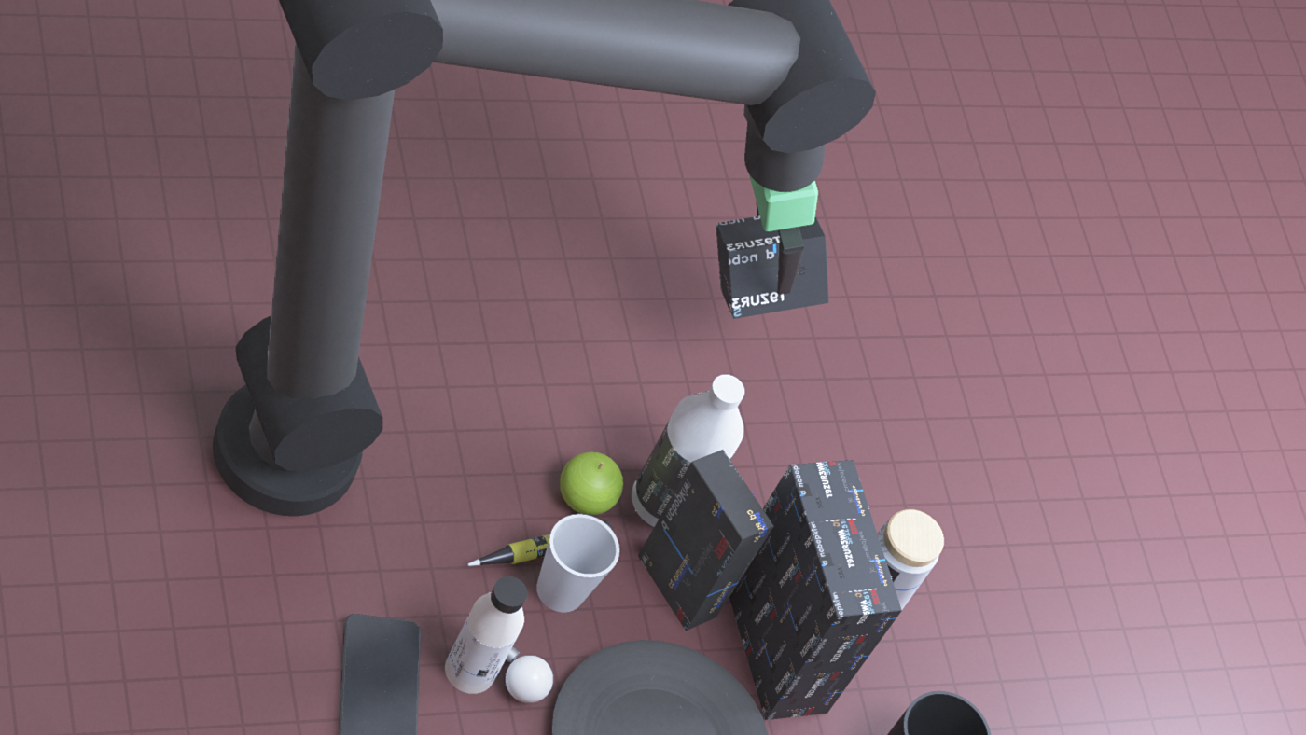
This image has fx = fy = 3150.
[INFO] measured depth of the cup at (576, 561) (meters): 2.9
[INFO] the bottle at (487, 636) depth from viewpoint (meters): 2.8
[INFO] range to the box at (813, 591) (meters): 2.8
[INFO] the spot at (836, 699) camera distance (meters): 2.9
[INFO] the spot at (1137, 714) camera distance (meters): 3.0
